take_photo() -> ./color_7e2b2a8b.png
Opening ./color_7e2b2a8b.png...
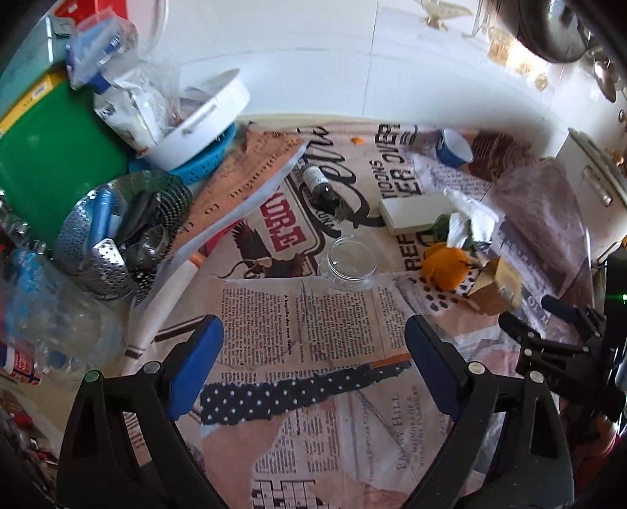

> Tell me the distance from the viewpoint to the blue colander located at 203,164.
285 mm
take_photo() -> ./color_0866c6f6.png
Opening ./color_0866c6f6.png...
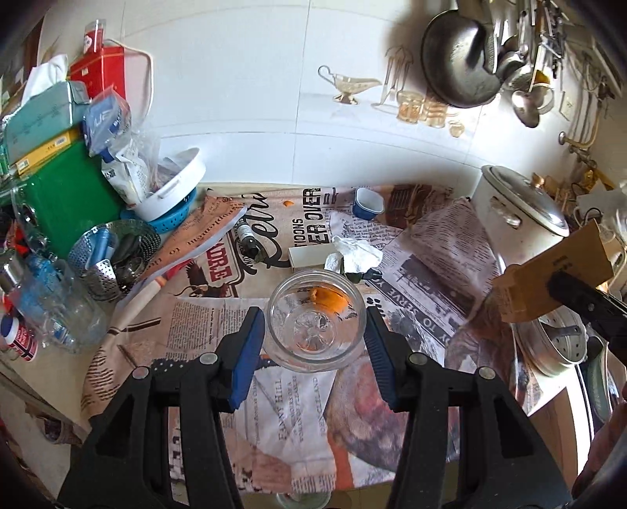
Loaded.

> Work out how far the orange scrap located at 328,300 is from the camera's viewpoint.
150 mm
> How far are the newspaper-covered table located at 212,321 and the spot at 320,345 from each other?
240 mm
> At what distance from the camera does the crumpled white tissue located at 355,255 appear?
358 mm
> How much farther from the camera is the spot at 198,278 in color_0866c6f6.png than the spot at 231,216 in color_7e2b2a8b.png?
90 mm
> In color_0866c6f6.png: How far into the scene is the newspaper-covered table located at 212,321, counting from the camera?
318 mm
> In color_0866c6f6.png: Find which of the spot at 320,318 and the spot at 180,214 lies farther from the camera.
the spot at 180,214
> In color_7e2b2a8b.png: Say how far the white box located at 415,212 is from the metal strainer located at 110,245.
349 mm
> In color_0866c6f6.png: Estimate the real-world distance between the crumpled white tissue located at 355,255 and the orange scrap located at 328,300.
216 mm
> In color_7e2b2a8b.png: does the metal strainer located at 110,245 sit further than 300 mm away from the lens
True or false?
false
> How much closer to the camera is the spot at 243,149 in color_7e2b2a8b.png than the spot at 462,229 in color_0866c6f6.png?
70 mm
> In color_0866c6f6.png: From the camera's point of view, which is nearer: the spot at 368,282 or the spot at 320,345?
the spot at 320,345
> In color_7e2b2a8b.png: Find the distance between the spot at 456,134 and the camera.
352 mm
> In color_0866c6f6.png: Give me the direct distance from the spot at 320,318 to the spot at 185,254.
343 mm
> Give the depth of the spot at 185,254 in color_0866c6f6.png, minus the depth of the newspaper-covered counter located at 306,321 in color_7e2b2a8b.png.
169 mm
